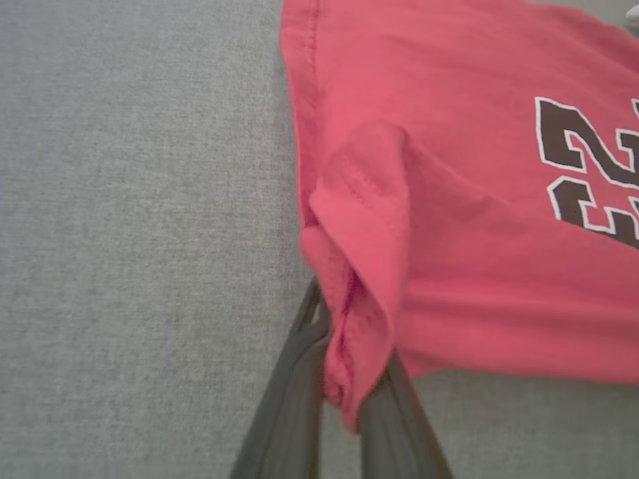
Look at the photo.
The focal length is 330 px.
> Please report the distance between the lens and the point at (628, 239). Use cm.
Around 15.0 cm.
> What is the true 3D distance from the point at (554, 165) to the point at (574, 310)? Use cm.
Just about 8.2 cm.
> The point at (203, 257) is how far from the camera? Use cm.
Roughly 13.0 cm.
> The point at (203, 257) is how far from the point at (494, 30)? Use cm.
21.5 cm or so.
